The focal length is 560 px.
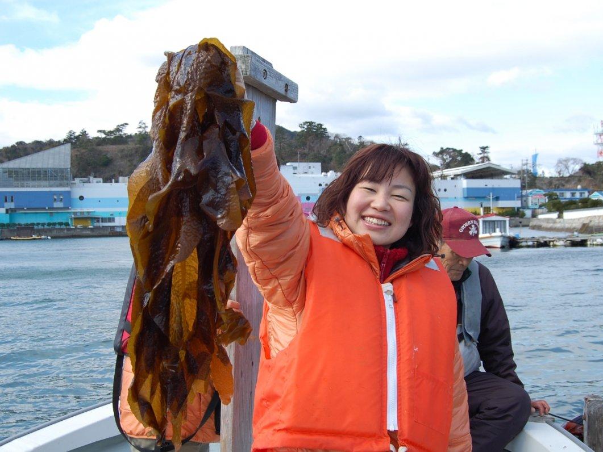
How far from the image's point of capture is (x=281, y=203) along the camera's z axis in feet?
4.50

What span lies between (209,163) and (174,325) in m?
0.36

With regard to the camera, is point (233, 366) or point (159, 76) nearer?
point (159, 76)

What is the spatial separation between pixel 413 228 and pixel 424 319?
1.40 ft

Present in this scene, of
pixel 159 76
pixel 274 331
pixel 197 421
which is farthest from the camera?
pixel 197 421

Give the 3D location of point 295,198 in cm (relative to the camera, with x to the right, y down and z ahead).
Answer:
(-1, -7, 144)

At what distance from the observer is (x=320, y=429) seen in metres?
1.52

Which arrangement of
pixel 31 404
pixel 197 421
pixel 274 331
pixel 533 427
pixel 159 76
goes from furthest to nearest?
pixel 31 404
pixel 533 427
pixel 197 421
pixel 274 331
pixel 159 76

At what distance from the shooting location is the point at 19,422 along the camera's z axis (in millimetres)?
8187

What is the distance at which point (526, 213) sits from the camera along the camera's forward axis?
230ft

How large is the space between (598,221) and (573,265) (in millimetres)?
28861

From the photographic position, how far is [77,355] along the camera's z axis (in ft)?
39.5

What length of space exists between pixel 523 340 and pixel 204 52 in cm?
1309

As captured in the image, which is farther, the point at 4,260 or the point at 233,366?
the point at 4,260

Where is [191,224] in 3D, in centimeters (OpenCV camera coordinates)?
(-23, 0, 116)

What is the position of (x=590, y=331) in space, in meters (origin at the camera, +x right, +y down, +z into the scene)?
(7.11, 2.61, 13.85)

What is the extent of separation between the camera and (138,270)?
1.17m

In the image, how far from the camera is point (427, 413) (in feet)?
5.29

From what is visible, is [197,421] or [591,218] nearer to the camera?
[197,421]

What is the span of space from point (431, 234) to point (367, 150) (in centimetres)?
40

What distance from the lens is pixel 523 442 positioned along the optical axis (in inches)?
113

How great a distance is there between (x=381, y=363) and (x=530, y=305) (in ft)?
58.2

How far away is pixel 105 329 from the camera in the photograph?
14.4 meters
